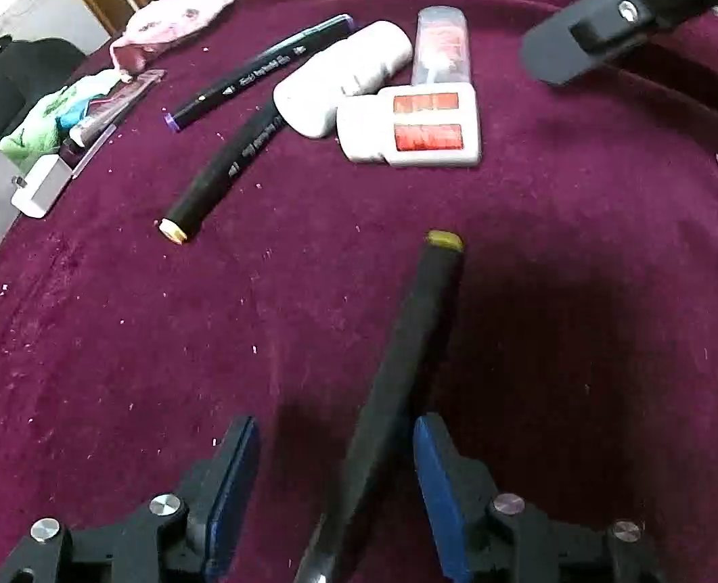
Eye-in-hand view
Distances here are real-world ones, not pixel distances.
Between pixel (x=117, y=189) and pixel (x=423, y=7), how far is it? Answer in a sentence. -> I get 0.247 m.
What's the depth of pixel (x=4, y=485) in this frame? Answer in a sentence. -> It's about 0.149 m away.
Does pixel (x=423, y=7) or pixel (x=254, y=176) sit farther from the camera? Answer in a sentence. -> Pixel (x=423, y=7) is further.
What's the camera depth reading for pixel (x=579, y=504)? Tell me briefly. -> Looks like 0.099 m.
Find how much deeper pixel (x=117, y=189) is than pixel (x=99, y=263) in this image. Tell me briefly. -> About 0.031 m.
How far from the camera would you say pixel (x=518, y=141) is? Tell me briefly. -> Looks like 0.169 m.
